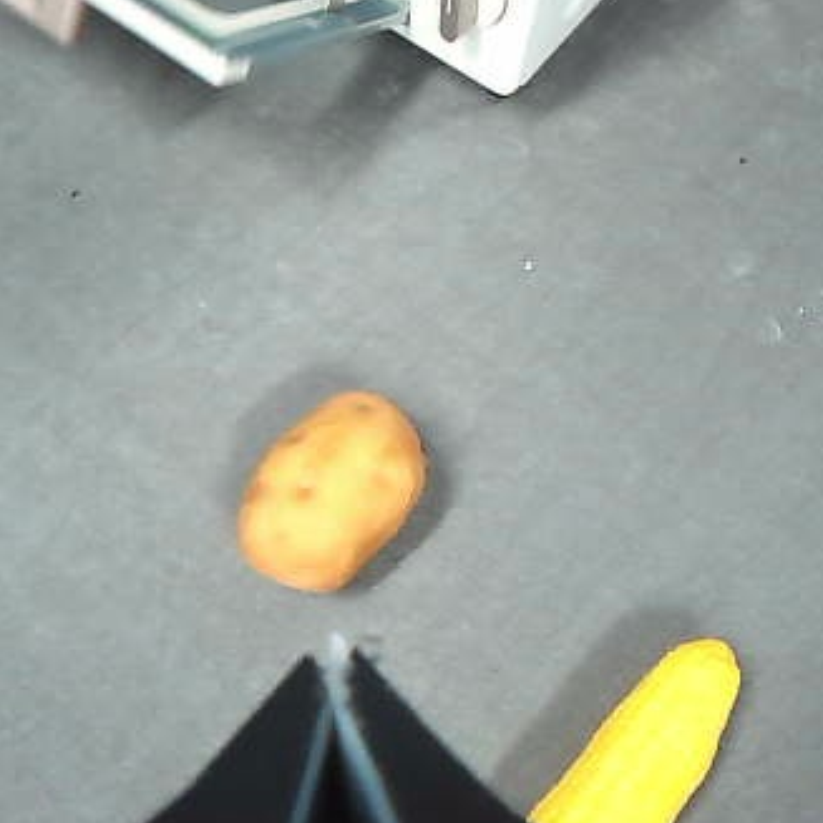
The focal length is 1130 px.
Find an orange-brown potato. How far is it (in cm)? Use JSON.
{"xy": [333, 489], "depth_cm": 44.7}
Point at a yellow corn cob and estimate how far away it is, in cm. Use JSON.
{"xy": [640, 766], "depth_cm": 42.0}
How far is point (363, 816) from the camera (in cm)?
10.0
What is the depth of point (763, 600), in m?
0.49
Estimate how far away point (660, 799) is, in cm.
41.7
